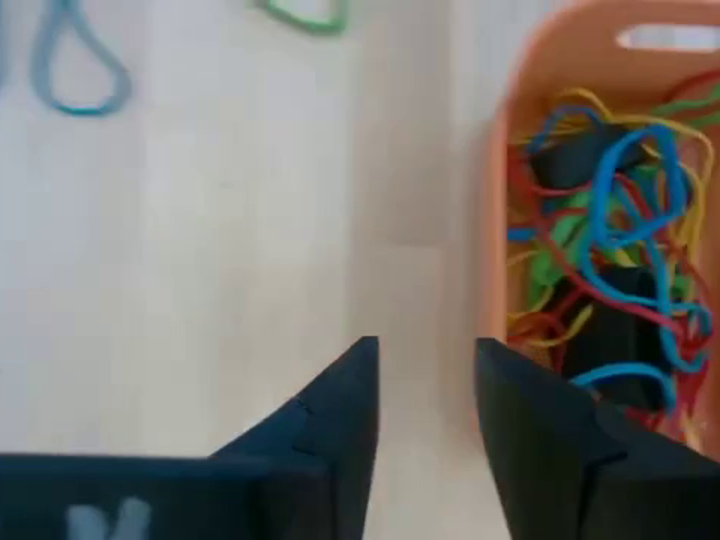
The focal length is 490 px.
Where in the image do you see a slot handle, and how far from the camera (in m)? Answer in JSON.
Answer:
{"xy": [678, 38], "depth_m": 0.191}

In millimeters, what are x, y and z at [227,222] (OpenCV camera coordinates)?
(-60, -21, 222)

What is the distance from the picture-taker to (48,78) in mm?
216

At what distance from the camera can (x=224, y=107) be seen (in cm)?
22.3

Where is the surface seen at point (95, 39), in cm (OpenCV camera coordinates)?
(-11.8, -10.3, 21.8)

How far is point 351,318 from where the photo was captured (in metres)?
0.227

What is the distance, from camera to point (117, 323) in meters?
0.216

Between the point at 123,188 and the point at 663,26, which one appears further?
the point at 123,188

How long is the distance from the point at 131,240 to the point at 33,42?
97 millimetres

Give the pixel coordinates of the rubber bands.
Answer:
(618, 225)

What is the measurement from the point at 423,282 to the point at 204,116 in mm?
127

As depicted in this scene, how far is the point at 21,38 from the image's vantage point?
8.47 inches

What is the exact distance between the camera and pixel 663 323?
18.2 centimetres

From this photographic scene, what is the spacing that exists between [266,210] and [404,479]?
0.141m

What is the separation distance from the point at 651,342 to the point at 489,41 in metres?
0.158

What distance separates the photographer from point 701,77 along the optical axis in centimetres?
20.1

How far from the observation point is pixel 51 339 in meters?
0.213

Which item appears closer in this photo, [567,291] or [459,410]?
[567,291]

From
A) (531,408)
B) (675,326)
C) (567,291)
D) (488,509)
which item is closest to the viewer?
(531,408)
